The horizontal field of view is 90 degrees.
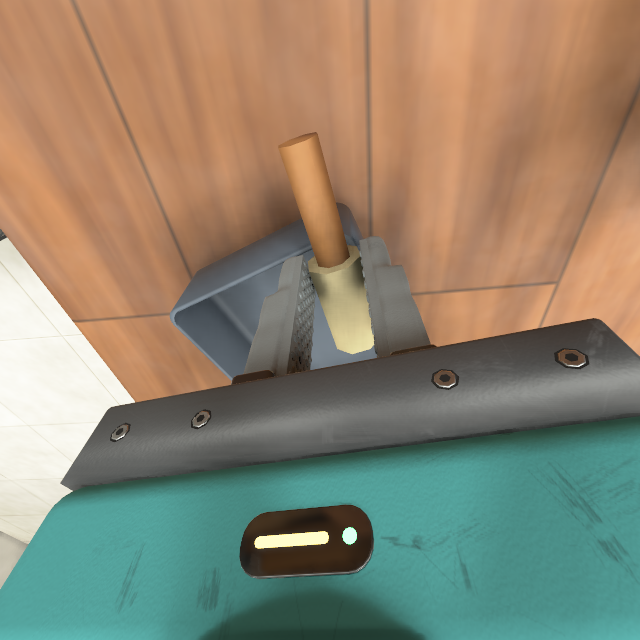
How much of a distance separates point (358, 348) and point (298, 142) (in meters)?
0.10

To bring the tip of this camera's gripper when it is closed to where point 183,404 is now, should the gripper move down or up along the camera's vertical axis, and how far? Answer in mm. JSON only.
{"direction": "down", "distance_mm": 45}

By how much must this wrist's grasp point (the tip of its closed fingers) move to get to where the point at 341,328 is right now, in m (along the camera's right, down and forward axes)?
(0.003, 0.030, 0.006)

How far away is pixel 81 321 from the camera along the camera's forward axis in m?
0.26

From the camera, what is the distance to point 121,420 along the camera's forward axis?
7.5 cm

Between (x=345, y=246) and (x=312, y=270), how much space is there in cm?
1.8

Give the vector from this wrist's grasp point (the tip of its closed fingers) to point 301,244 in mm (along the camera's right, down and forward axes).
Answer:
(-17, -13, 12)

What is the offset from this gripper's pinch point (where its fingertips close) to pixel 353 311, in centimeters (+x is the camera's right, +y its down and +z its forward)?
(0.8, 2.2, -0.1)

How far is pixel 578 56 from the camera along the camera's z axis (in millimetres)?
148

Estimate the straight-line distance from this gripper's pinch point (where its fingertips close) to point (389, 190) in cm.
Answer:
7.2

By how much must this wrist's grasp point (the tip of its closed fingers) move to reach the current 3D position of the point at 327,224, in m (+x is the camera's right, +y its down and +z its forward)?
(-0.005, -0.013, -0.022)

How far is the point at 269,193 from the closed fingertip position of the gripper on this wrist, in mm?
75

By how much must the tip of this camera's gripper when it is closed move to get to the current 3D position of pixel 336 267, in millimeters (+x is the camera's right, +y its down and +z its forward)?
(0, 3, -12)

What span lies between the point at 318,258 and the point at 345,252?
1.2 cm

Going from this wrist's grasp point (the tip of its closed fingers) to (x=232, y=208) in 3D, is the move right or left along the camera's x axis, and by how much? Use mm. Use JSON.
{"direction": "left", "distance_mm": 62}

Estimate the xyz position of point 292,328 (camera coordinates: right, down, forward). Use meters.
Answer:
(-0.009, 0.003, 0.106)

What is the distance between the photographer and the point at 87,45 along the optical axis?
150 mm

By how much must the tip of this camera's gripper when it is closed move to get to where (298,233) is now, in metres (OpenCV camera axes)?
(-0.020, -0.022, 0.027)

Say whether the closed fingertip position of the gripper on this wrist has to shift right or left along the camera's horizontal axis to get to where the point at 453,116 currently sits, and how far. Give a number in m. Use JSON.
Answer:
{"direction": "right", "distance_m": 0.061}

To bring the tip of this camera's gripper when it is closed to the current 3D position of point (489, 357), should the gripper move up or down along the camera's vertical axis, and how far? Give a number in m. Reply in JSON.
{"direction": "down", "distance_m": 0.033}
